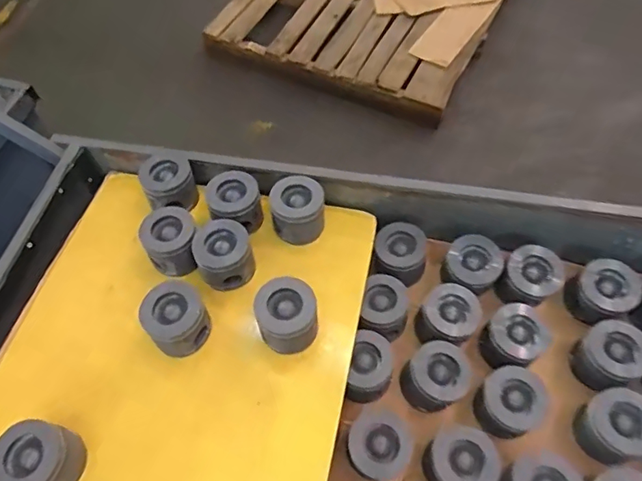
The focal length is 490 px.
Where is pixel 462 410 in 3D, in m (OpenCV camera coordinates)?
(0.204, 0.247, 0.726)

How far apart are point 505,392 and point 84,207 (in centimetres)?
73.6

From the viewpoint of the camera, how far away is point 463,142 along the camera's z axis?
5.916ft

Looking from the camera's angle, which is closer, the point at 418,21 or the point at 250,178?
the point at 250,178

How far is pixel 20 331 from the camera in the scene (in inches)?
28.25

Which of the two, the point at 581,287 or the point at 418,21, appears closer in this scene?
the point at 581,287

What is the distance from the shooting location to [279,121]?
2.007 metres

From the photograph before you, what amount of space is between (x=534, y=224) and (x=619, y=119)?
1281mm

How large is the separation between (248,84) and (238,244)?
1420 mm

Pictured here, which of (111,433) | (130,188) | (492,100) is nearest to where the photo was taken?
(111,433)

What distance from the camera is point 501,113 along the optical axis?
5.677ft

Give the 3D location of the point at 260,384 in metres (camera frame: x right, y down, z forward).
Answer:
(-0.084, 0.198, 0.674)

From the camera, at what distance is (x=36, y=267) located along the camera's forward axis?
2.516ft

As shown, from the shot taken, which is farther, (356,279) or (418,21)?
(418,21)

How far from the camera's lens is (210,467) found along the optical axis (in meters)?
0.630

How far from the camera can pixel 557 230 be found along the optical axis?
2.531ft

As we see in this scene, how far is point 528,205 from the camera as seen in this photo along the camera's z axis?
0.752 metres

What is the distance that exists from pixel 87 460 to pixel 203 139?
1.553 meters

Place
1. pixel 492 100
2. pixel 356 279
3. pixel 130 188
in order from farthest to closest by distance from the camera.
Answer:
pixel 492 100
pixel 130 188
pixel 356 279

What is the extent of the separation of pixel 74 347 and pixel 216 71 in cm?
147.3

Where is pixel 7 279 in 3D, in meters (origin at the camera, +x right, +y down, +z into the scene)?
(-0.483, 0.060, 0.734)

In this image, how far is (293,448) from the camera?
637mm

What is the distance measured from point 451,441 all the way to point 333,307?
0.240 meters
